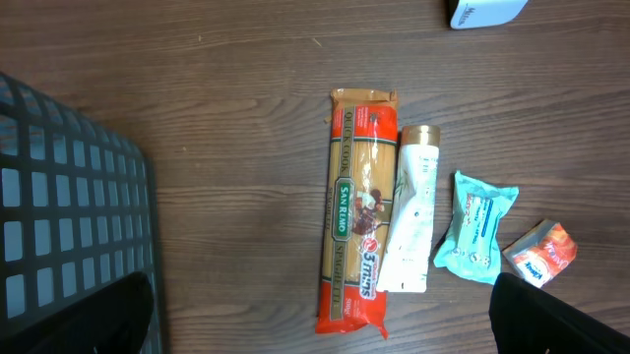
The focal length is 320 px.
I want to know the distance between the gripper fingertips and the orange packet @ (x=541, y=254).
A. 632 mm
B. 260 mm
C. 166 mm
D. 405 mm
D. 405 mm
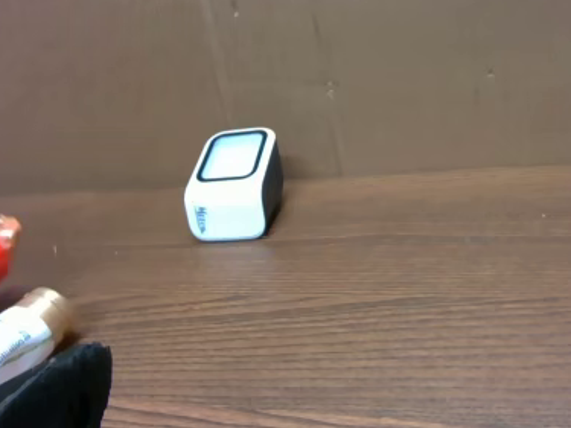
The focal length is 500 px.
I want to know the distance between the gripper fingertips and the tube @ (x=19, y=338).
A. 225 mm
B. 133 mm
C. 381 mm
C. 381 mm
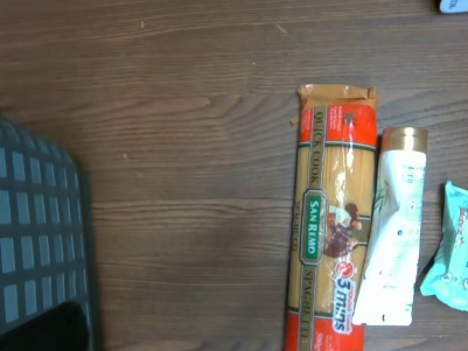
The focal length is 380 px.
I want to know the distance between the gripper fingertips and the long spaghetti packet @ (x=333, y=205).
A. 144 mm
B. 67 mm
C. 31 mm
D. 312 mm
D. 312 mm
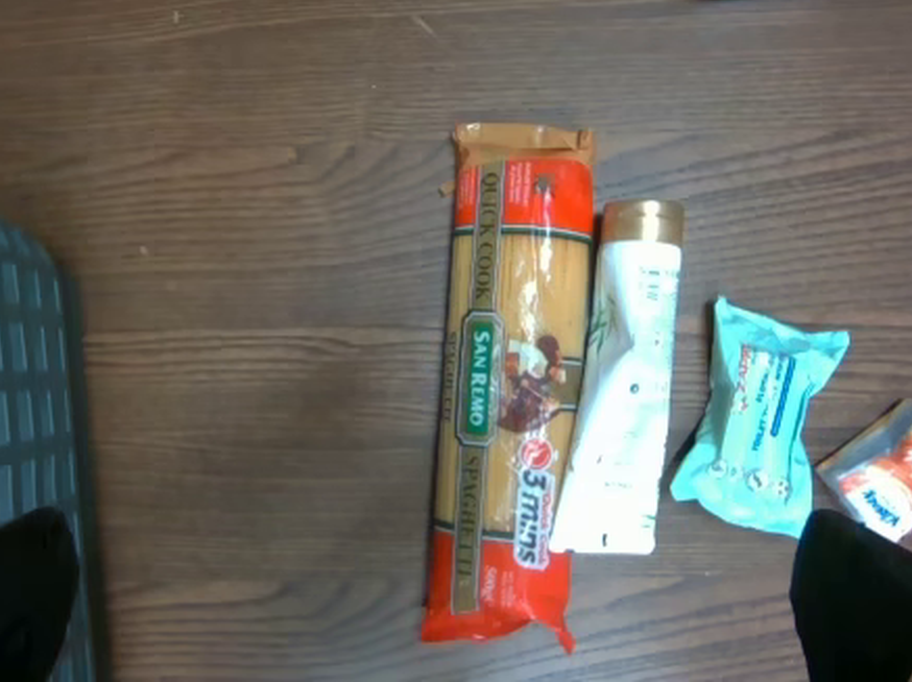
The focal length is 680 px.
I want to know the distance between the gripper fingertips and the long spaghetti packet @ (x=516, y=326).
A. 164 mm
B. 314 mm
B. 314 mm
